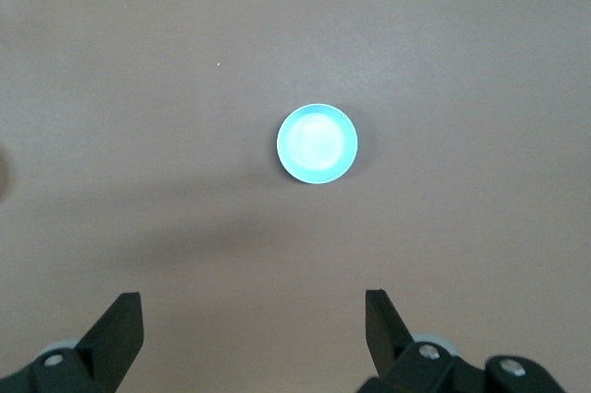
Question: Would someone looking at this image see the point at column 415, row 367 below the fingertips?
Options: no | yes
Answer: yes

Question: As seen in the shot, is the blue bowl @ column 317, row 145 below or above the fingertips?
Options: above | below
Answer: above

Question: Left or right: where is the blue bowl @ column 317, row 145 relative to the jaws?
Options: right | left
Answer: right

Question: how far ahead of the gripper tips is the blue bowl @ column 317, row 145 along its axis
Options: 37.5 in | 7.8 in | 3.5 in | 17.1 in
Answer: 17.1 in

